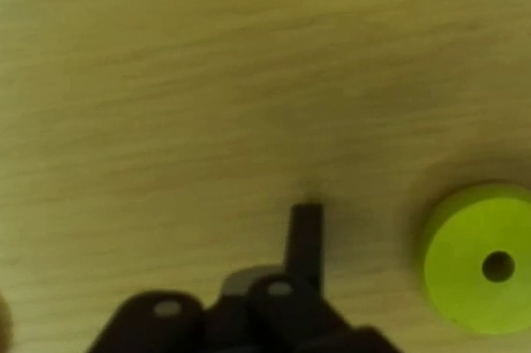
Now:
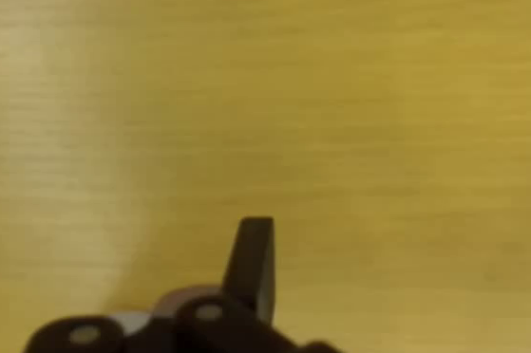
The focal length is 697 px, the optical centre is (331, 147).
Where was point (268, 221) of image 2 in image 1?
on the gripper
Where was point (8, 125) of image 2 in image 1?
out of view
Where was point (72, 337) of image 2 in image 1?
on the gripper
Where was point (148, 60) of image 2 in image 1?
out of view
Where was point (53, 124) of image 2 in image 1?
out of view
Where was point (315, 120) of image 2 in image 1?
out of view
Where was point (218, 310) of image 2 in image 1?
on the gripper
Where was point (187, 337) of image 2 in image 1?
on the gripper
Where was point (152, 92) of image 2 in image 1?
out of view
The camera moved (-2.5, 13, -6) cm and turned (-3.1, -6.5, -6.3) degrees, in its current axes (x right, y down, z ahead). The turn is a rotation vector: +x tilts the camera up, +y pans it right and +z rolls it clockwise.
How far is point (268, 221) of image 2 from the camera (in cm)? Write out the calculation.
In image 1: it moves with the camera, so can't triangulate
Depth ≈ 14.8 cm
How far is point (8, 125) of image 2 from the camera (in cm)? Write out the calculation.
In image 1: out of view, so can't triangulate
Depth ≈ 29.4 cm
